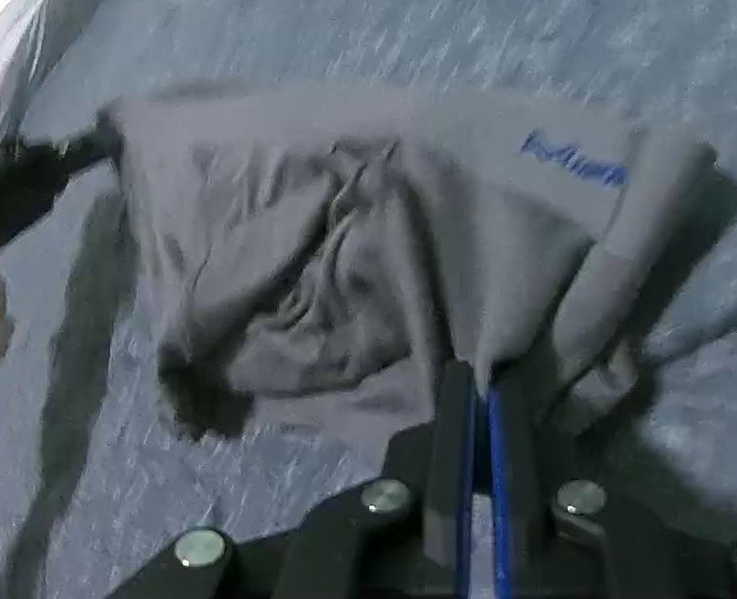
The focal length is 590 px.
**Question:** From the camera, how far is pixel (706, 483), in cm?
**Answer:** Pixel (706, 483) sits about 11.0cm away.

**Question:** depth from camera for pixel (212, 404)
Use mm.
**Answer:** Looks like 238mm.

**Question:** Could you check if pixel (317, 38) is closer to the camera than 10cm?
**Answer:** no

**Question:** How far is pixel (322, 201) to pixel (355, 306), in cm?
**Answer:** Straight line: 3.5cm.

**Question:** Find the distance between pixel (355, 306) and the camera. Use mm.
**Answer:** The depth is 181mm.

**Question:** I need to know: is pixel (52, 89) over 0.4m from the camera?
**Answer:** yes

